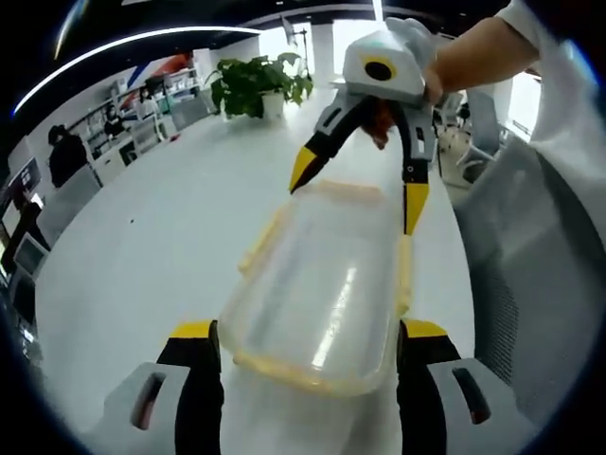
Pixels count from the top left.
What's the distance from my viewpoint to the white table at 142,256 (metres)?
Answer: 0.237 m
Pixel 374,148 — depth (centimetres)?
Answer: 44.4 cm
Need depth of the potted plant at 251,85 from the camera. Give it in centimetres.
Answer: 51.2 cm
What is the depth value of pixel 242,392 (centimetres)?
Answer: 12.1 cm
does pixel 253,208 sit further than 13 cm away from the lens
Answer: yes
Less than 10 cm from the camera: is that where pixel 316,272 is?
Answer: no
